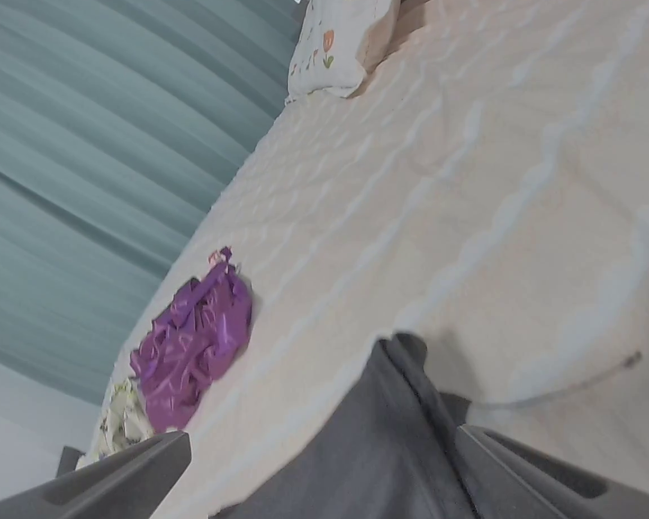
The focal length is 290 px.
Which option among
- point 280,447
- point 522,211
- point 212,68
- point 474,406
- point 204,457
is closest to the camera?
point 474,406

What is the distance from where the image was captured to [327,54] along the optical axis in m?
0.535

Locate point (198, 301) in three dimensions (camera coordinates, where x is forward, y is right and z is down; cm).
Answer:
(41.2, -18.9, 6.1)

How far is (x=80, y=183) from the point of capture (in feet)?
4.086

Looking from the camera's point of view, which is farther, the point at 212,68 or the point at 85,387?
the point at 85,387

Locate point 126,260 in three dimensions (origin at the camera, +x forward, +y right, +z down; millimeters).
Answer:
(1524, -1174, -14)

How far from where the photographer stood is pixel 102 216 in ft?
4.482

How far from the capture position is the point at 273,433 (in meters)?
0.205

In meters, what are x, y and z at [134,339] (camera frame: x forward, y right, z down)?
(1.175, -0.895, 0.359)

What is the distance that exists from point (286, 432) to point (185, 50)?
1.583 m

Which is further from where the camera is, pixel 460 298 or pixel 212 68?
pixel 212 68

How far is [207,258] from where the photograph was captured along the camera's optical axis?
711 millimetres

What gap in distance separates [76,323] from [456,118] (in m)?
2.361

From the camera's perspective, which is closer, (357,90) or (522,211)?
(522,211)

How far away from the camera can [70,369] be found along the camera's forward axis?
69.29 inches

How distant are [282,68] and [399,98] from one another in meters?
1.245

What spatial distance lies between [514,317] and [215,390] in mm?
318

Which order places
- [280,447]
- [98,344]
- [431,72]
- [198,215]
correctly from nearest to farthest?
[280,447] → [431,72] → [198,215] → [98,344]

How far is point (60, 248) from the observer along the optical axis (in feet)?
4.442

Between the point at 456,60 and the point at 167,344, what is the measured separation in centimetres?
51.2

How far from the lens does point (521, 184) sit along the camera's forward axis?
0.159 metres

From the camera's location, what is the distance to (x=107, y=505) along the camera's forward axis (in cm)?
4.2

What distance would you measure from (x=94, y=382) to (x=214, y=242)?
2.257 m
